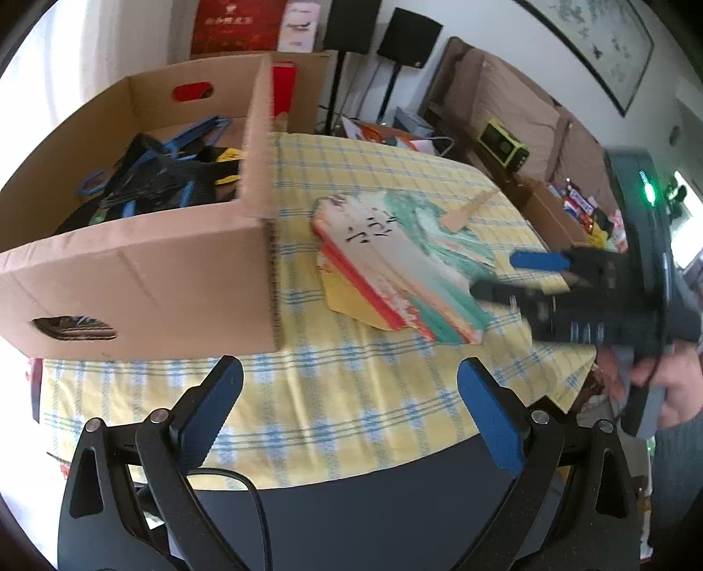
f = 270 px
what is the distance from camera to the painted paper fan @ 395,268 minus the distance to pixel 123,367
Round it. Use a full sentence. Answer "can't see it" if you can't see it.

The depth of the painted paper fan @ 395,268 exceeds that of pixel 123,367 by 10 cm.

Where in the image can you see the yellow checked tablecloth? Answer "can't see it" if you can't see it.

352,395

Between pixel 274,449 and the wooden handle, what's closest to the camera? Use a full sentence. Answer "can't see it" if you can't see it.

Of the two, pixel 274,449 and the wooden handle, the one nearest the camera is pixel 274,449.

Point to the green radio. Answer "can't see it" if you can't see it.

505,147

